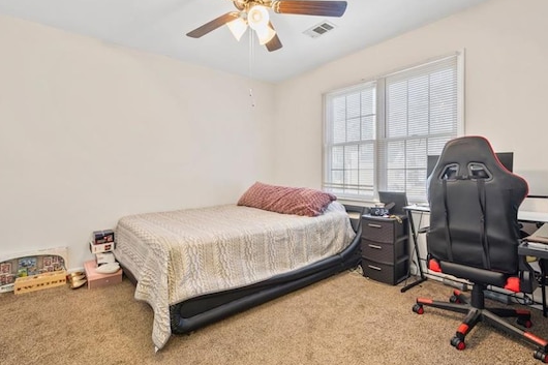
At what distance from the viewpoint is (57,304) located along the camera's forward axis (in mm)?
2228

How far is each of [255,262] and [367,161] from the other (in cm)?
200

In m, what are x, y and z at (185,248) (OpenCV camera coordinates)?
(-0.61, 0.45, 1.89)

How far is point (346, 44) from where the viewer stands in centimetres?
322

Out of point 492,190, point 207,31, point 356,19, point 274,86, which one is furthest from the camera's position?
point 274,86

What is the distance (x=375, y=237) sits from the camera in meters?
2.80

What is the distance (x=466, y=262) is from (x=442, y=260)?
148mm

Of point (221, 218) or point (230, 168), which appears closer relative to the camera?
point (221, 218)

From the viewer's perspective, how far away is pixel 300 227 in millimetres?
2650

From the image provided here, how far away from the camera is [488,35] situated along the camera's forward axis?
2457 millimetres

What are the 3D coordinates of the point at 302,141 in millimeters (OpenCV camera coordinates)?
(422, -633, 4218)

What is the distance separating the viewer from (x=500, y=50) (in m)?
2.40

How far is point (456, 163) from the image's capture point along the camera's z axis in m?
1.81

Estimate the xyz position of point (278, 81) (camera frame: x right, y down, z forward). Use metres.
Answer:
(0.07, -1.65, 4.47)

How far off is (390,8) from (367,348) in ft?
8.96

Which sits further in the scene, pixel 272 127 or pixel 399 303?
pixel 272 127

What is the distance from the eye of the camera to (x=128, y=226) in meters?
2.65

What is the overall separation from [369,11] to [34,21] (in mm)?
3178

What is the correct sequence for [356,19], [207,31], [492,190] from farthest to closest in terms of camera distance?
[356,19]
[207,31]
[492,190]

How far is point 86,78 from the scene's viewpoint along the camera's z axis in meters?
2.85

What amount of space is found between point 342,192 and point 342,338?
2.16 m

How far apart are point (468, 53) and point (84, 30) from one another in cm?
374
